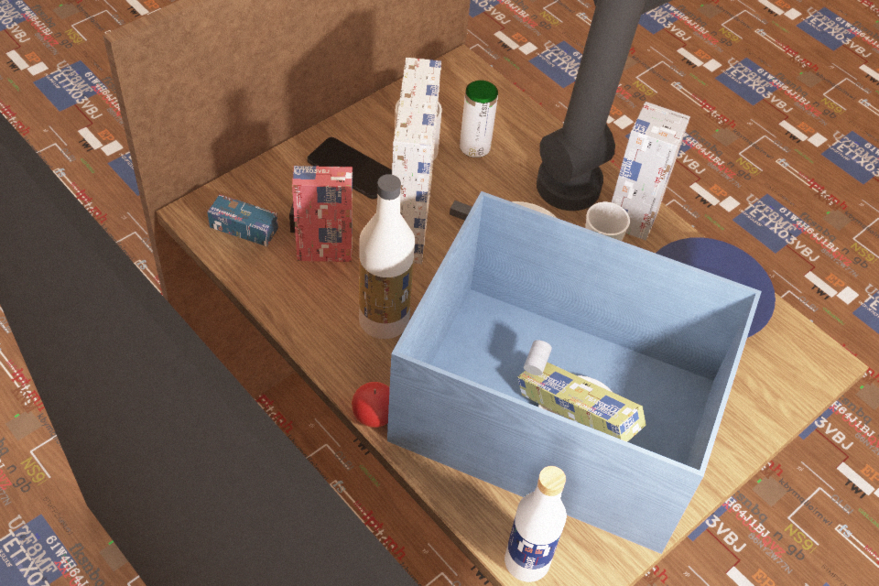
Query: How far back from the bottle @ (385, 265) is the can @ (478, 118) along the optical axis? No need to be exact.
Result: around 1 ft
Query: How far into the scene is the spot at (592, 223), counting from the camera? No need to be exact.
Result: around 6 ft
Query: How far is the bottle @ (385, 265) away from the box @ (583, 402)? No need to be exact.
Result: around 1 ft
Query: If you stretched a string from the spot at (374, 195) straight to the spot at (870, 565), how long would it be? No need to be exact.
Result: around 4 ft
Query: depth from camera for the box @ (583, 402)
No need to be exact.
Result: around 5 ft
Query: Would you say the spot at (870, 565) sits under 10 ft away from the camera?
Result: yes
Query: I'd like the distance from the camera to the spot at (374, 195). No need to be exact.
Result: around 6 ft
